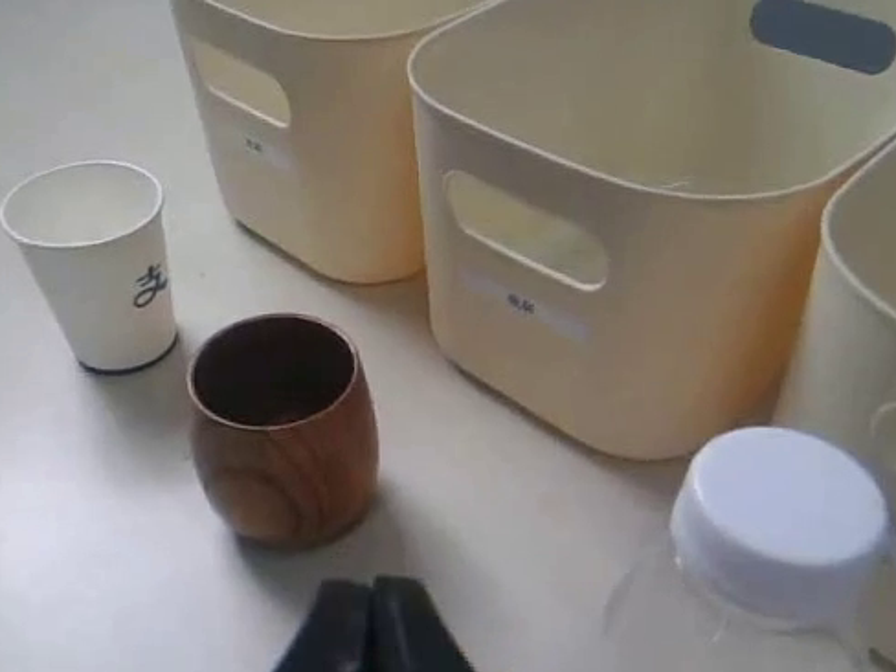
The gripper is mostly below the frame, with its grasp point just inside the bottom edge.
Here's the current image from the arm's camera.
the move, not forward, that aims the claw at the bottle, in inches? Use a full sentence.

In the wrist camera view, aligning the jaws with the bottle takes a move of 3.2 inches right and 2.0 inches down.

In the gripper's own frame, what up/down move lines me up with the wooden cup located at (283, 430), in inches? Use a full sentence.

The up/down move of the end effector in its own frame that lines it up with the wooden cup located at (283, 430) is 1.9 inches down.

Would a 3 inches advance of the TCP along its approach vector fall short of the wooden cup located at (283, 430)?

Yes

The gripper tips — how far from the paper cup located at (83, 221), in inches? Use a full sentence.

Measured at the fingertips, my distance to the paper cup located at (83, 221) is 15.2 inches.

